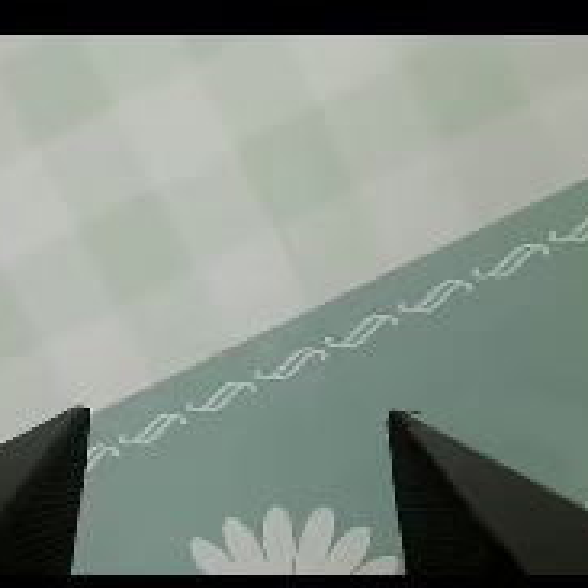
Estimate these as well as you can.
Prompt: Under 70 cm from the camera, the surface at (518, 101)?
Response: Yes

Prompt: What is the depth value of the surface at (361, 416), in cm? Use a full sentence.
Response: The surface at (361, 416) lies at roughly 34.8 cm from the camera.

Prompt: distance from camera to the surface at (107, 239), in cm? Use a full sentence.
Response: From where the picture was taken, the surface at (107, 239) is about 33.8 cm away.

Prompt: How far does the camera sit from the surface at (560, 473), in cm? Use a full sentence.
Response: The camera is separated from the surface at (560, 473) by 35.1 cm.

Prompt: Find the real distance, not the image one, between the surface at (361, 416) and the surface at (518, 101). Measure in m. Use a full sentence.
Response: Measured in 3D, the distance from the surface at (361, 416) to the surface at (518, 101) is 0.151 m.

